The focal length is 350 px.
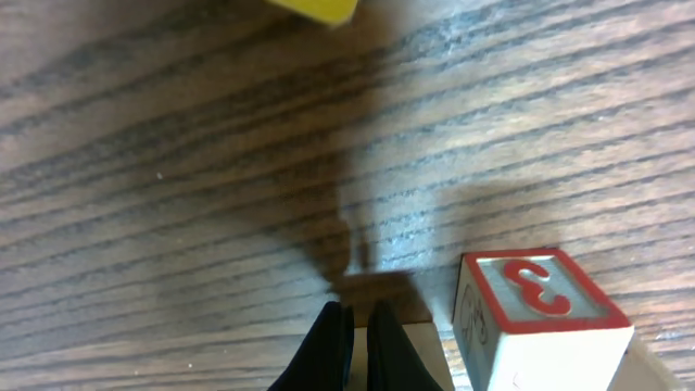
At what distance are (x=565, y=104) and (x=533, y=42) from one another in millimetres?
17

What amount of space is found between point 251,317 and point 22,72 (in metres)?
0.08

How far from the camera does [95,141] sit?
0.271ft

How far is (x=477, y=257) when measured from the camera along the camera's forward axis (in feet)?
0.33

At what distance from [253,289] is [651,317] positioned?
131 mm

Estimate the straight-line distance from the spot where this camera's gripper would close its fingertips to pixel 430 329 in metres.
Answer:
0.03

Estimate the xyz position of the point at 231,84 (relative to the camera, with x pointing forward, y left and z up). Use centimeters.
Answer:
(7.8, 2.6, 2.5)

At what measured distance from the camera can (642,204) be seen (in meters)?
0.10

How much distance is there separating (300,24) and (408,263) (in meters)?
0.07

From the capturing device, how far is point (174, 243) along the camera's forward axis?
96 millimetres

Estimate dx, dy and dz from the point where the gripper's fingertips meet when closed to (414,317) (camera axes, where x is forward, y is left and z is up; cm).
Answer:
(1.7, -2.2, -0.5)

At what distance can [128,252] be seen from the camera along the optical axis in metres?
0.10

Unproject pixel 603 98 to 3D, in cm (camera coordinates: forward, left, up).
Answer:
(8.2, -6.0, 2.3)

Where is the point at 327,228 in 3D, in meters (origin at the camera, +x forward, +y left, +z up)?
(0.096, 0.006, -0.009)

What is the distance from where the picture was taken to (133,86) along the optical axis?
0.08m

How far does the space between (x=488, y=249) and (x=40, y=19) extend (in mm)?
118

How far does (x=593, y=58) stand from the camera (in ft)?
0.26

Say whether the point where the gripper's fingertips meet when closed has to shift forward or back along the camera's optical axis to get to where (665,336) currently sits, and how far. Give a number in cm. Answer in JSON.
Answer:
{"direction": "forward", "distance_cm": 2.6}

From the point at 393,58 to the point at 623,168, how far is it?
0.07 meters

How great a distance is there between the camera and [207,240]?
96mm

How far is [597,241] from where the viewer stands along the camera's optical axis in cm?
10.1

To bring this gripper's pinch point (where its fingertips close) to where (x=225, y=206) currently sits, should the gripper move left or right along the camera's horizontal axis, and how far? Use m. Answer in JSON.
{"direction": "left", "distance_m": 0.031}
